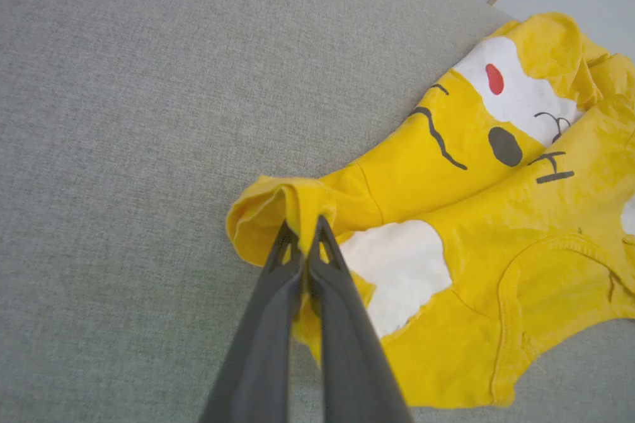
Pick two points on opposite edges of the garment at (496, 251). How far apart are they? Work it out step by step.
Physical size ~ 17.1 cm
Edge pixels: (411, 113), (554, 345)
Apparent size = sqrt((554 - 411)**2 + (345 - 113)**2) = 273 px
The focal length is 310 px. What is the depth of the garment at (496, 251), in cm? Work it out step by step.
Depth = focal length * physical size / apparent size = 310 * 17.1 / 273 = 19.4 cm
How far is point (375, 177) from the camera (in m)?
0.174
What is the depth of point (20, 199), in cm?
13.1
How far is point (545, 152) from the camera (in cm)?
22.5
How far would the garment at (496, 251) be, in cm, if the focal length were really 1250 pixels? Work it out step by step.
Depth = focal length * physical size / apparent size = 1250 * 17.1 / 273 = 78.3 cm
